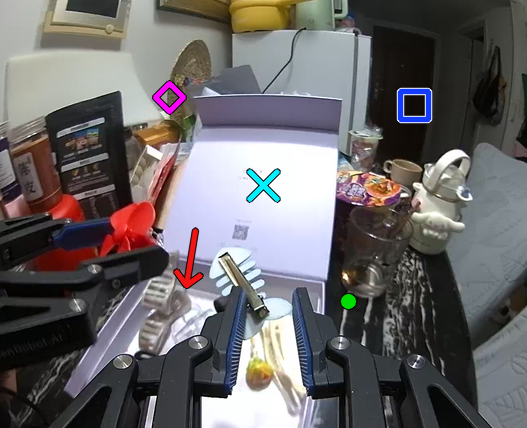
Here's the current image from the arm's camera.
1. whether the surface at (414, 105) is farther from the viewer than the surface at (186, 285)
yes
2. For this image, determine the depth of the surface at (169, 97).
494 millimeters
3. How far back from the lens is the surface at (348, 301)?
319 millimeters
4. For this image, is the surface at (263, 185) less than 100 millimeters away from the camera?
no
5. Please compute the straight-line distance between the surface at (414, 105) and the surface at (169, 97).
3535 millimeters
